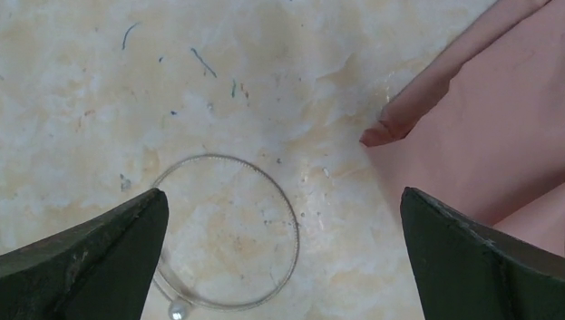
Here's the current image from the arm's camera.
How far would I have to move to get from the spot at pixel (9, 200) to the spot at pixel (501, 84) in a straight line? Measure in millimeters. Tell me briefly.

approx 341 millimeters

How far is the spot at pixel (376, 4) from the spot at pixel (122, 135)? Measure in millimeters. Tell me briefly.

Roughly 184 millimeters.

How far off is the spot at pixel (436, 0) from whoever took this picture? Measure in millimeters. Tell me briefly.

About 216 millimeters.

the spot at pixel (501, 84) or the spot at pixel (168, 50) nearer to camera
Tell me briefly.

The spot at pixel (501, 84) is nearer.

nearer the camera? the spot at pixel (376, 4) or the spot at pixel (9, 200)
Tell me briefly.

Closer: the spot at pixel (376, 4)

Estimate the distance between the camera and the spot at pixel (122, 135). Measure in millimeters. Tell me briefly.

268 millimeters or so.

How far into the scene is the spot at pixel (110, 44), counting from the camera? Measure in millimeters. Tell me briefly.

The spot at pixel (110, 44) sits about 258 millimeters away.

